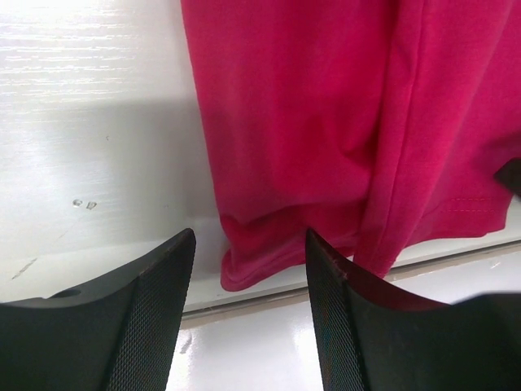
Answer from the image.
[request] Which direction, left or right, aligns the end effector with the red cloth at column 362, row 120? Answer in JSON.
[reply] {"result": "right"}
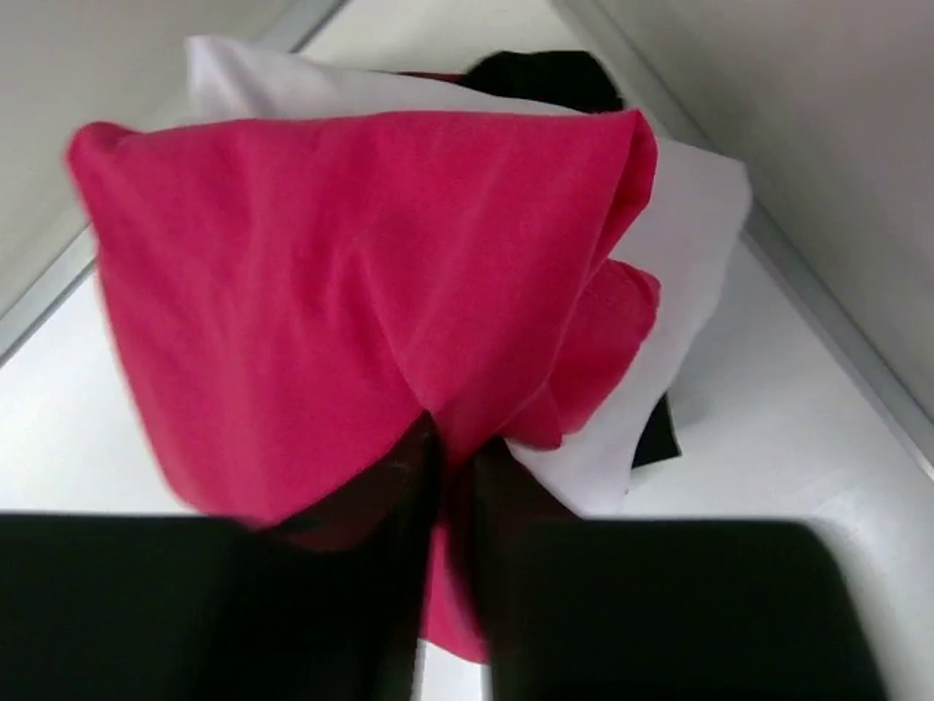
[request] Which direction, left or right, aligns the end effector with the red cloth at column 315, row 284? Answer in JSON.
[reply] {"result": "left"}
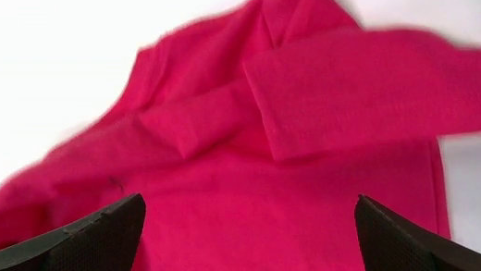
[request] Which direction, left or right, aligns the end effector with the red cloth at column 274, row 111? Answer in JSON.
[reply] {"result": "right"}
